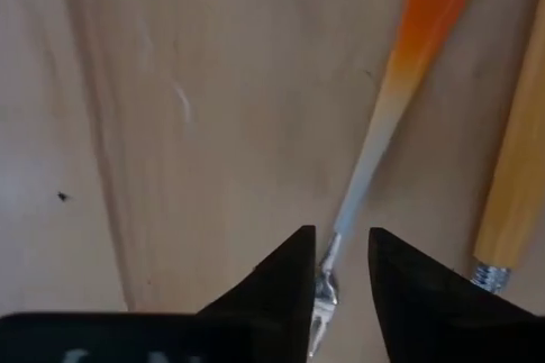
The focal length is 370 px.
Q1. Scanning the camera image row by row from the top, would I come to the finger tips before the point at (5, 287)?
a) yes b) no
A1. a

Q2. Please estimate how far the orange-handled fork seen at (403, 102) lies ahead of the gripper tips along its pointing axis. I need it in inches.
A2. 0.5 inches

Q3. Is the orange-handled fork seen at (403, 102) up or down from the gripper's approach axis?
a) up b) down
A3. a

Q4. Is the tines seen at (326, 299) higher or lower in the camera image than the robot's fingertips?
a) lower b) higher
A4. a

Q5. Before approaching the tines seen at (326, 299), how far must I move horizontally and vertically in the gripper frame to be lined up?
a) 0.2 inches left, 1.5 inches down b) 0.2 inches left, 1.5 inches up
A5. a

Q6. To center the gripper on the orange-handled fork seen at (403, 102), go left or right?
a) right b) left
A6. a

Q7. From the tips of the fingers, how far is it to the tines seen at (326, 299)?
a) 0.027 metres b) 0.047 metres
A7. b

